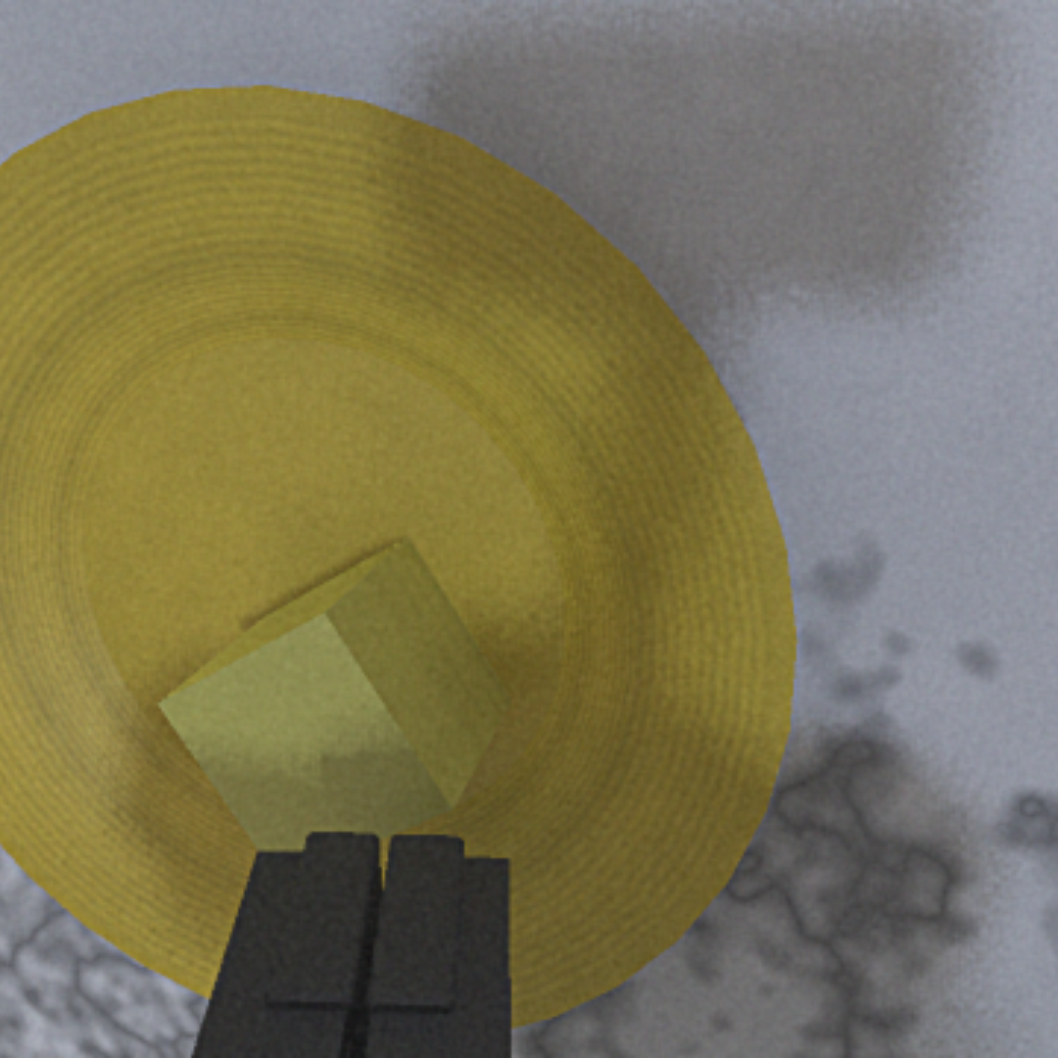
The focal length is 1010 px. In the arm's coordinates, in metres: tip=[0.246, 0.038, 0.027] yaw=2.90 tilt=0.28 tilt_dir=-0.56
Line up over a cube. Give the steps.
Cube: at (345, 706)
Spot straight below the gripper: (494, 730)
Offset right in the image ≈ -0.012 m
Offset up in the image ≈ 0.018 m
Image right, in the arm's axes = (cos(yaw), sin(yaw)) = (cos(2.90), sin(2.90)) = (-0.971, 0.239)
Image up, in the arm's axes = (-sin(yaw), cos(yaw)) = (-0.239, -0.971)
Move = offset right × image right + offset up × image up = -0.012 × (-0.971, 0.239) + 0.018 × (-0.239, -0.971) = (0.007, -0.020) m
Goal = tip + move = (0.246, 0.038) + (0.007, -0.020) = (0.253, 0.018) m
Distance to move = √(0.007² + (-0.020)²) = 0.021 m
Lined up already (within 0.02 m)? 0.021 ≥ 0.02, so no
